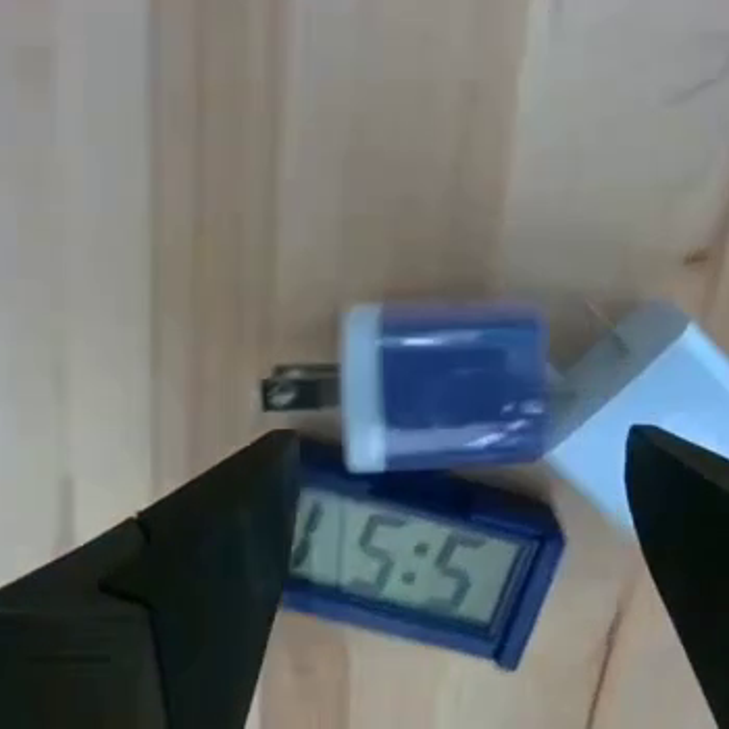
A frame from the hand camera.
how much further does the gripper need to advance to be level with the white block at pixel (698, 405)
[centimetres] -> approximately 1.3 centimetres
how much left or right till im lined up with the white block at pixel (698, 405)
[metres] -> 0.040 metres right
